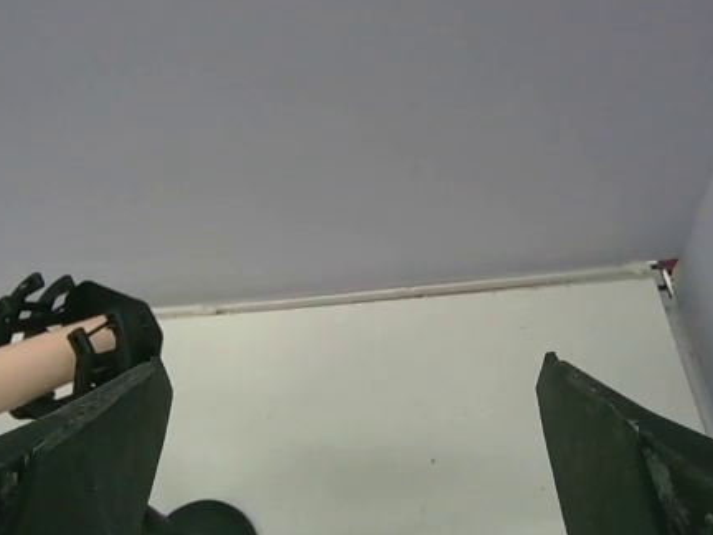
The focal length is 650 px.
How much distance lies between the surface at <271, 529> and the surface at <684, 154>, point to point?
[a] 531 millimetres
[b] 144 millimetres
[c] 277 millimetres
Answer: a
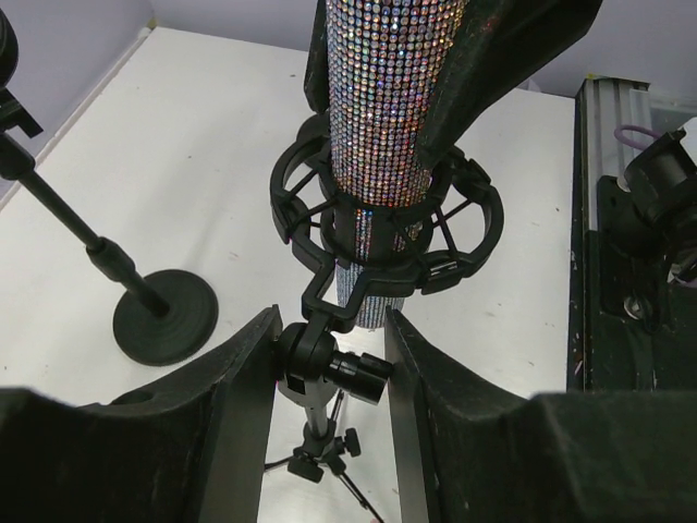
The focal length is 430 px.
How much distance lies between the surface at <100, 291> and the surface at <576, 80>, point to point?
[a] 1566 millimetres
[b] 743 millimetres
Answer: b
